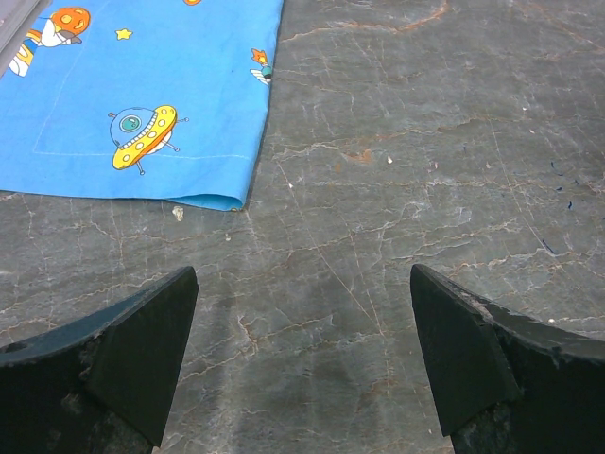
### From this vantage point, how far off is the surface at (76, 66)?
26.1 cm

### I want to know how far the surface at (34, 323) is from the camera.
18.2 cm

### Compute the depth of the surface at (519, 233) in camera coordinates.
23.6 cm

